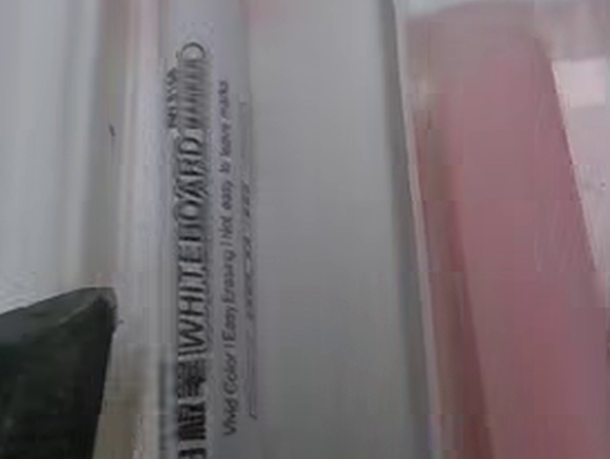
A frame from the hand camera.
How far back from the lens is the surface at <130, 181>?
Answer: About 13.3 centimeters
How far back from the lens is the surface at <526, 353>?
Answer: About 10.7 centimeters
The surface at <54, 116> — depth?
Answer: About 13.3 centimeters
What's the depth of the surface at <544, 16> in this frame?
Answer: About 13.1 centimeters
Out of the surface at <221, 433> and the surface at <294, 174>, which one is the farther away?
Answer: The surface at <294, 174>
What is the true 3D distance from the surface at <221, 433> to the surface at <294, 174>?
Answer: About 4.1 centimeters
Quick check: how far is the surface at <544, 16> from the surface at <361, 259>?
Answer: About 4.6 centimeters
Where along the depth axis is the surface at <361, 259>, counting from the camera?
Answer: About 12.6 centimeters
